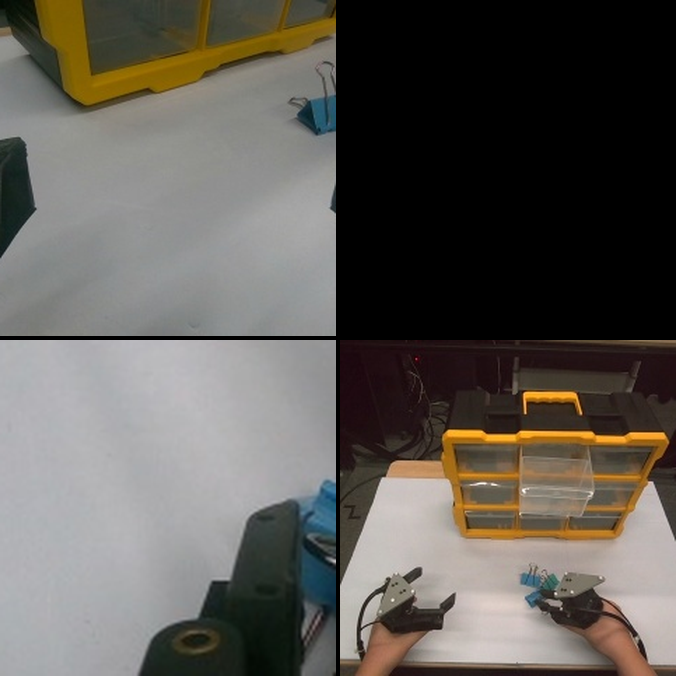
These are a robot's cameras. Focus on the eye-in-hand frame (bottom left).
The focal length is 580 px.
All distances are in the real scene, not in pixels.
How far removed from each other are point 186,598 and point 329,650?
34 millimetres

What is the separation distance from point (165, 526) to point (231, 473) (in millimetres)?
22

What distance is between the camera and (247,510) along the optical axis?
0.140 metres

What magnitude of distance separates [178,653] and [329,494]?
0.065 m

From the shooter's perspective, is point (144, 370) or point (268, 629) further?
point (144, 370)

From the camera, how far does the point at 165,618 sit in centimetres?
12.8

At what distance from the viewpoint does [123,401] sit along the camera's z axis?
0.539 feet

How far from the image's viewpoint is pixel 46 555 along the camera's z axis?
0.141m

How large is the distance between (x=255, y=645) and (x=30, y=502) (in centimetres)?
9.0

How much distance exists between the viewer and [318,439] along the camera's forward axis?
149mm

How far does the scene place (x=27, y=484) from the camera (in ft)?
0.501

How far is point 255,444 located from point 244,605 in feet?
0.276

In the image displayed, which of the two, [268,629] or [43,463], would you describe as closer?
[268,629]

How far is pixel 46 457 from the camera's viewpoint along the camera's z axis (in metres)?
0.157

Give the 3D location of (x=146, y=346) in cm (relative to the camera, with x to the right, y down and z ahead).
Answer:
(-0.5, -4.7, 17.5)

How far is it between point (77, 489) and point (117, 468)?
0.011 m

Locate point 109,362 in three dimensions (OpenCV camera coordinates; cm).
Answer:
(-1.5, -4.1, 17.3)

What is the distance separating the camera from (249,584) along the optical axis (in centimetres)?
7.6

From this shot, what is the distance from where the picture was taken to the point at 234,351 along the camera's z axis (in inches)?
6.71

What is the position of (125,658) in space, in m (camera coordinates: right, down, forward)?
(-0.008, 0.032, 0.124)

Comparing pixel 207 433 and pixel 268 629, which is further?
pixel 207 433
